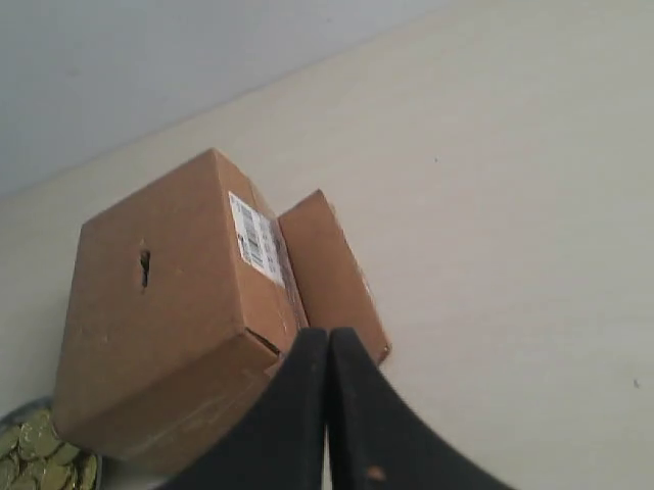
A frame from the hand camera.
| EE-frame vertical error the gold coin at column 66, row 453 (inches) | down: 9 |
| the gold coin at column 66, row 453 lateral side relative to the gripper | left |
| the white label distance (gripper tips) (inches) | 9 |
| gripper advance needed to reach the gold coin at column 66, row 453 (inches) | 8 |
| jaw tips to the box at column 185, row 319 forward along the gripper's axis (inches) | 6 |
